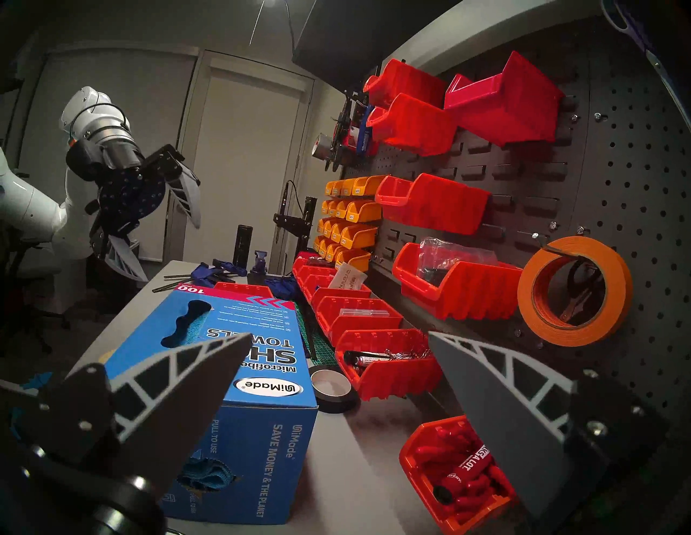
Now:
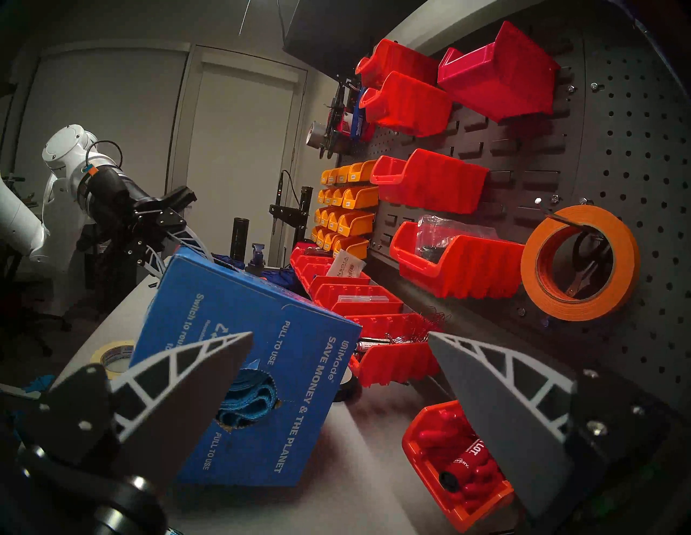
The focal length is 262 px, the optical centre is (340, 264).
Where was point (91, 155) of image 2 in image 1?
moved
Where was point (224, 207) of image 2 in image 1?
[229, 211]
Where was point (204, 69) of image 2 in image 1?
[212, 74]
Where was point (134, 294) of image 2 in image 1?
[138, 299]
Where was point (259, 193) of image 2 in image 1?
[264, 199]
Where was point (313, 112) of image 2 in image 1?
[319, 121]
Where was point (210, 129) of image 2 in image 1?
[217, 134]
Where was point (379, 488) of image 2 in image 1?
[375, 499]
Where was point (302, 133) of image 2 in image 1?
[307, 141]
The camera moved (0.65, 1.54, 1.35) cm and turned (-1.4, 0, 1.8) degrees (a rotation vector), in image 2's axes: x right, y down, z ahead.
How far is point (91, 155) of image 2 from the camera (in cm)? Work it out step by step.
Match in image 1: it moved, so can't triangulate
Estimated depth ≈ 28.8 cm
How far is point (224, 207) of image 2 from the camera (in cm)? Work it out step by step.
Match in image 1: (229, 211)
Lens distortion: small
Corrected for the turn = (229, 211) rotated by (1.4, 0, -1.8) degrees = (227, 208)
Shift in x = 227 - 224 = 3 px, too small to triangulate
Estimated depth ≈ 242.3 cm
